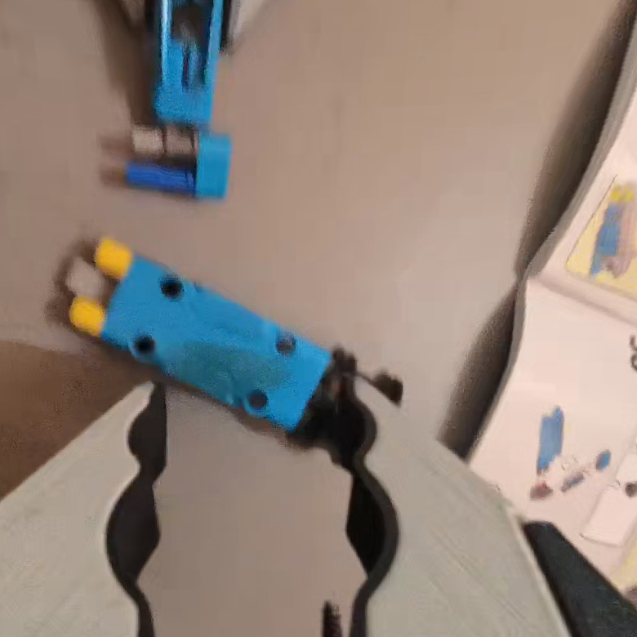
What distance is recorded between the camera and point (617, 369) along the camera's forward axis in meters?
0.216

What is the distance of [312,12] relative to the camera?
0.193 meters

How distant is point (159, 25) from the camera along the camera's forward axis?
0.533ft

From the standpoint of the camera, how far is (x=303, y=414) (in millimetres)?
183

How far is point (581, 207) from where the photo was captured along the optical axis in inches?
8.09

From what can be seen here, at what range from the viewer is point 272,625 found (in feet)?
0.666

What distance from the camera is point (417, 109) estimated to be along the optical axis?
20.3 centimetres
